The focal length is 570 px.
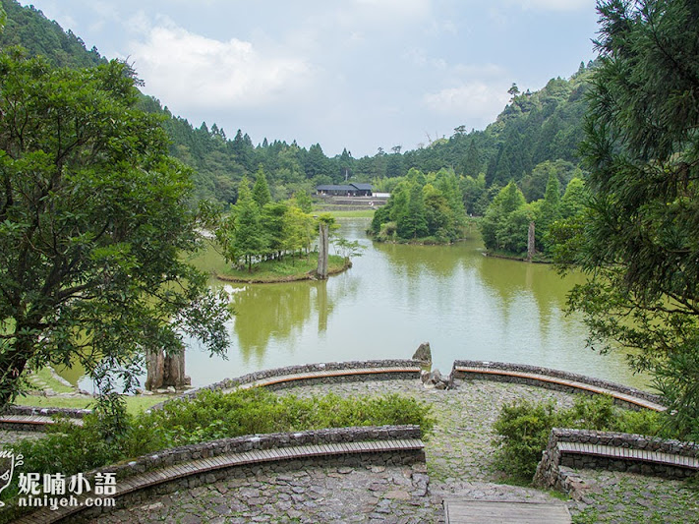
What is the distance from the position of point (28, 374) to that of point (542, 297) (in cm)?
2265

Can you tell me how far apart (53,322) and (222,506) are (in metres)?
2.38

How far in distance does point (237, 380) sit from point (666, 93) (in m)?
8.11

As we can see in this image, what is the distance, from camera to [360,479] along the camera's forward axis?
634 cm

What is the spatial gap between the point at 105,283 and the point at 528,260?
34.0m

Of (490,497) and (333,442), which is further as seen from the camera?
(333,442)

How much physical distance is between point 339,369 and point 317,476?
5.04 meters

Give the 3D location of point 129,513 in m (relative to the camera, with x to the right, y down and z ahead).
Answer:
(-2.03, 2.32, 5.27)

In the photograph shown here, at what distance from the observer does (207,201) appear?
6.05 m

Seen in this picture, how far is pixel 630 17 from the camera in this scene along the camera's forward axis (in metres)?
5.24

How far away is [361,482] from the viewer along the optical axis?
627 centimetres

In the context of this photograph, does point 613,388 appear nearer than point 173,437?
No

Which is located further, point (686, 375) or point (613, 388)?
point (613, 388)

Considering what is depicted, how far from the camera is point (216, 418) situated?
7171mm

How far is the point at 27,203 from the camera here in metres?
5.16

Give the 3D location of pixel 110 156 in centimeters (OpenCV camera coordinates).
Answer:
(-228, -100, 546)

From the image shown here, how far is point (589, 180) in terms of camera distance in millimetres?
5175

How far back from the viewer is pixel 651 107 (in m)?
4.69

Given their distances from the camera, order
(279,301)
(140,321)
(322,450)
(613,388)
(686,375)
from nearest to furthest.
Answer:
(686,375), (140,321), (322,450), (613,388), (279,301)

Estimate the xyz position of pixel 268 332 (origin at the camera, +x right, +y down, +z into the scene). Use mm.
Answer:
(-2635, 2315, 18661)

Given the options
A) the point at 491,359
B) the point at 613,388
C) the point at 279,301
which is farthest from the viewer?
the point at 279,301

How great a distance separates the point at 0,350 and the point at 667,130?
18.2ft

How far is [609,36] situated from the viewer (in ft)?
18.0
